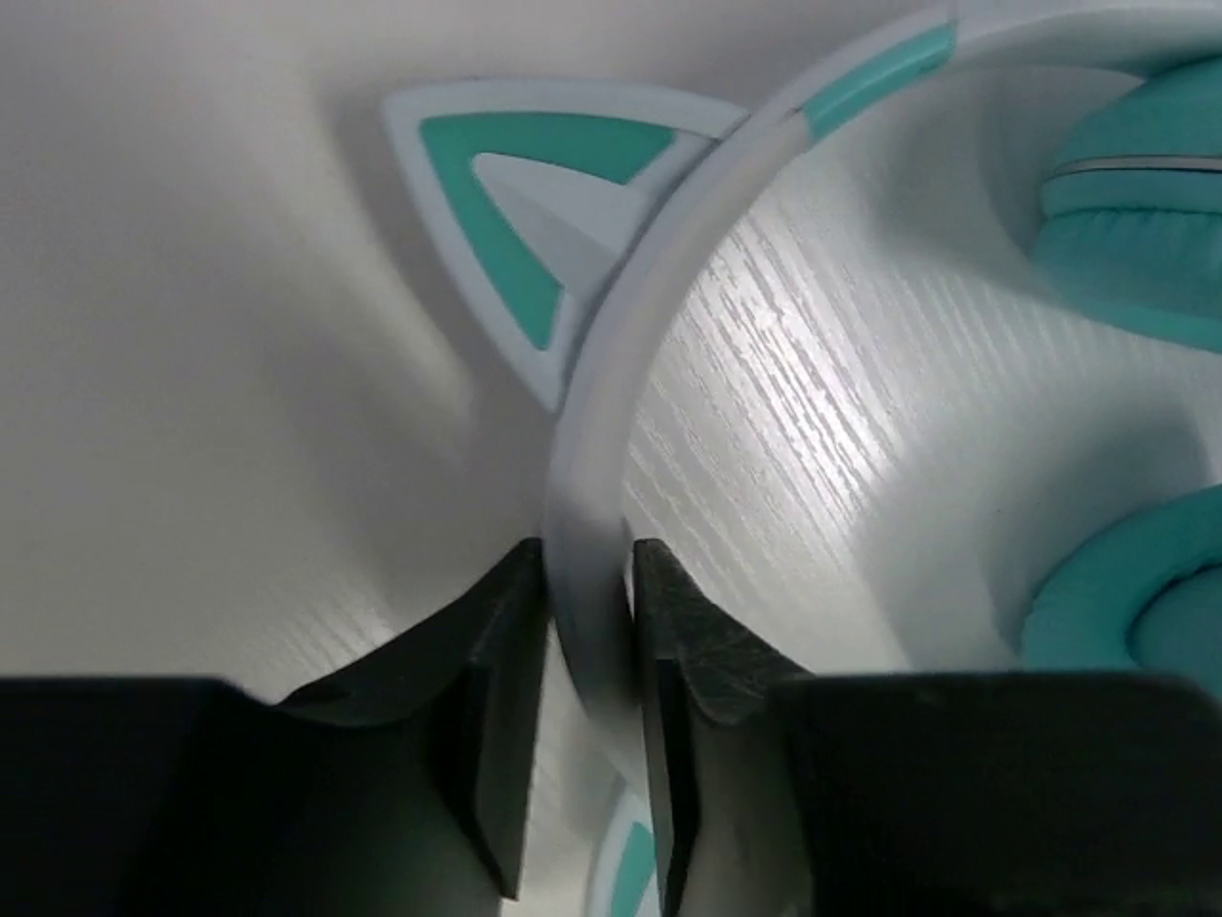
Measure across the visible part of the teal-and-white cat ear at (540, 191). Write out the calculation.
Real size ≈ 4.6 cm
Endpoints: (391, 96), (629, 248)
Apparent size = √((629 − 391)² + (248 − 96)²) = 282 px
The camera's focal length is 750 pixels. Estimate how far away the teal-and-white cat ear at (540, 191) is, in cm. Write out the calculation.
Depth = focal length × real size ÷ apparent size = 750 × 4.6 ÷ 282 = 12.2 cm
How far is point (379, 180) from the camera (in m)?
0.13
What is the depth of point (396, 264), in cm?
13.0
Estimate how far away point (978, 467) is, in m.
0.17
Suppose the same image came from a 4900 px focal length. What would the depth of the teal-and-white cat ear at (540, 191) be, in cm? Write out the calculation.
Depth = focal length × real size ÷ apparent size = 4900 × 4.6 ÷ 282 = 79.9 cm
